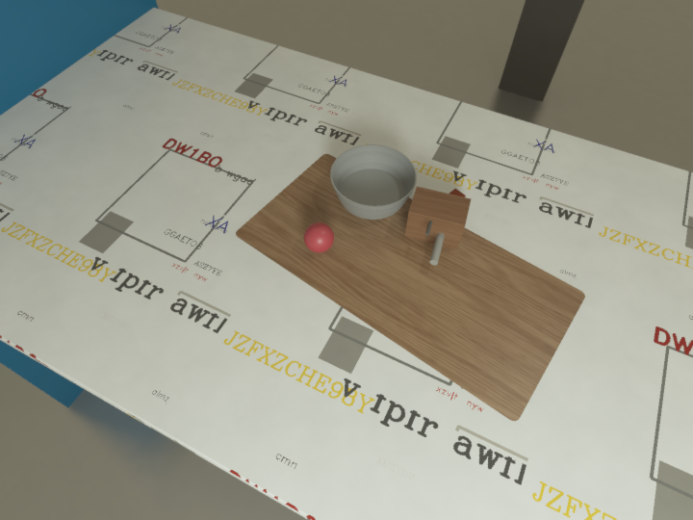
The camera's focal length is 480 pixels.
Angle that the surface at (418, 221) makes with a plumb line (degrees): 0
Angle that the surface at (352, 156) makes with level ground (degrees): 74
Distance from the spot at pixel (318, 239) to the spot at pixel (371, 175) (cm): 17.6
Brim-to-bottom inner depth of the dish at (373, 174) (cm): 3.9
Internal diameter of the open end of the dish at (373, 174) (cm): 12.6
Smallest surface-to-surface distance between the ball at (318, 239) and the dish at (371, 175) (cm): 4.7
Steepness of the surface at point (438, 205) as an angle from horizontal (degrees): 0
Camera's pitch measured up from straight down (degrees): 35
